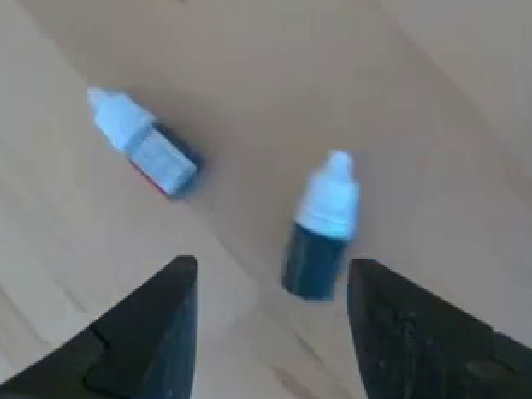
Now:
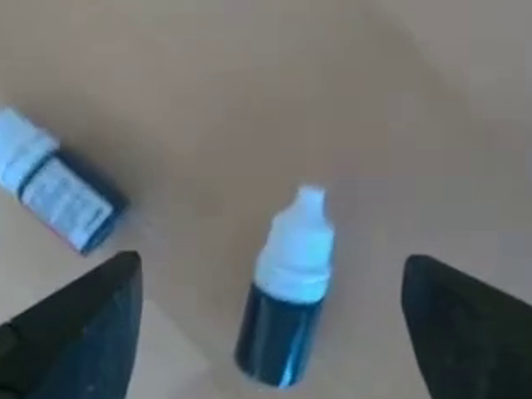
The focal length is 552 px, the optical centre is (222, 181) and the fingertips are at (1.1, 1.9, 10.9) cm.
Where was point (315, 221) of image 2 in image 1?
[343, 178]
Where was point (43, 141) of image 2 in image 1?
[146, 117]
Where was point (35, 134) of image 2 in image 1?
[140, 112]
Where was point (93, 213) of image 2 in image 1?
[181, 169]
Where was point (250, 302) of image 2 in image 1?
[292, 236]
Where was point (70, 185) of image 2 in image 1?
[165, 149]
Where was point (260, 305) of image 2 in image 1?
[300, 239]
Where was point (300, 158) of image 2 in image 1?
[333, 131]
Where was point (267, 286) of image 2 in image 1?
[306, 224]
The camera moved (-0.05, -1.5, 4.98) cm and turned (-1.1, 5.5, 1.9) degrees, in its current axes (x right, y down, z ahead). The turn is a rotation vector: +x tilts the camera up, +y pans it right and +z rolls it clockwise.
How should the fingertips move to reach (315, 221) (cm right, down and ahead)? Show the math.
In image 1: (343, 178)
Lens distortion: small
Without the rotation = (343, 178) rotated by (1.1, -5.5, -1.9) degrees = (288, 164)
Shift in y = 164 - 221 = -57 px
Pixels from centre = 164 - 181 = -17 px
Depth = (focal length * move down - pixels from centre * move ahead) / shift = (552 * (-1.5) - (-17) * 4.98) / (-57) = (-828 - (-84.66)) / (-57) = -743.34 / (-57) = 13.0 cm
Right of the camera = (x - centre x) * depth / focal length = (315 - 222) * 13.0 / 552 = 2.2 cm
Down from the camera = (y - centre y) * depth / focal length = (221 - 181) * 13.0 / 552 = 0.9 cm
Offset = (right, down, depth) - fingertips = (2.2, 0.9, 13.0) - (1.1, 1.9, 10.9) = (1.1, -1.0, 2.1) cm
Would closing now pinch that exact spot? no
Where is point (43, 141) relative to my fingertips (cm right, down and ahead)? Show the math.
In image 1: (146, 117)
Lens distortion: small
Without the rotation = (146, 117) rotated by (1.1, -5.5, -1.9) degrees = (89, 108)
Shift in x = 89 - 43 = 46 px
Pixels from centre = 89 - 222 = -133 px
Depth = (focal length * move right - pixels from centre * move ahead) / shift = (552 * (-0.05) - (-133) * 4.98) / 46 = (-27.6 - (-662.34)) / 46 = 634.74 / 46 = 13.8 cm
Right of the camera = (x - centre x) * depth / focal length = (43 - 222) * 13.8 / 552 = -4.5 cm
Down from the camera = (y - centre y) * depth / focal length = (141 - 181) * 13.8 / 552 = -1.0 cm
Offset = (right, down, depth) - fingertips = (-4.5, -1.0, 13.8) - (1.1, 1.9, 10.9) = (-5.6, -2.9, 2.9) cm
Would closing now pinch that exact spot? no
